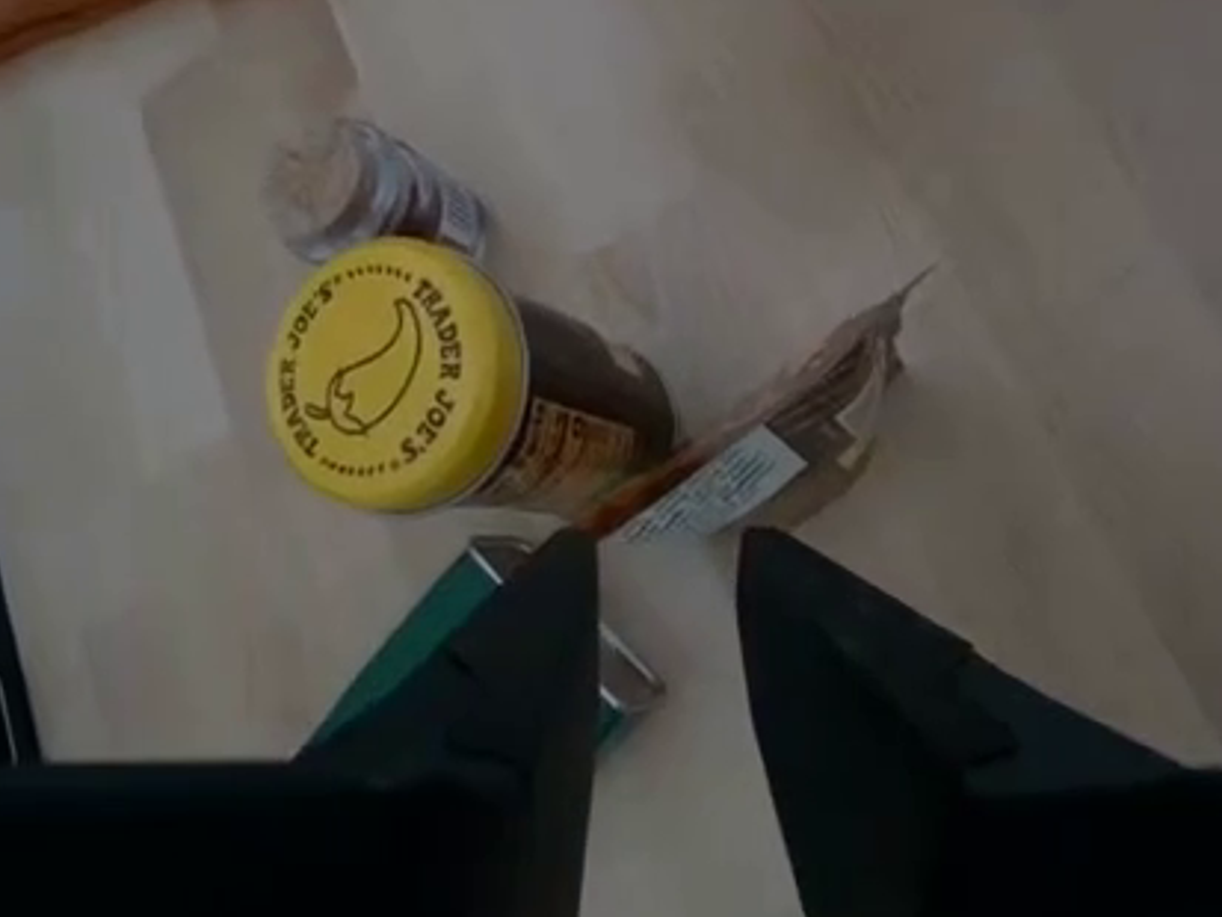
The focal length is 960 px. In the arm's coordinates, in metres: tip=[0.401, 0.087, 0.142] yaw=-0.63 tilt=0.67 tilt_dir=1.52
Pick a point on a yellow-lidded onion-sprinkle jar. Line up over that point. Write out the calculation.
Yellow-lidded onion-sprinkle jar: at (397, 394)
Spot straight below the gripper: (851, 581)
Gap right in the picture ≈ -0.057 m
Gap up in the picture ≈ 0.030 m
Picture right, in the arm's axes = (cos(yaw), sin(yaw)) = (cos(-0.63), sin(-0.63)) = (0.808, -0.589)
Picture up, in the arm's axes = (-sin(yaw), cos(yaw)) = (0.589, 0.808)
Move = gap right × picture right + gap up × picture up = -0.057 × (0.808, -0.589) + 0.030 × (0.589, 0.808) = (-0.028, 0.058) m
New position = tip + move = (0.401, 0.087) + (-0.028, 0.058) = (0.373, 0.145) m
Distance to move = √((-0.028)² + 0.058²) = 0.064 m
Lined up already (within 0.02 m)? 0.064 ≥ 0.02, so no
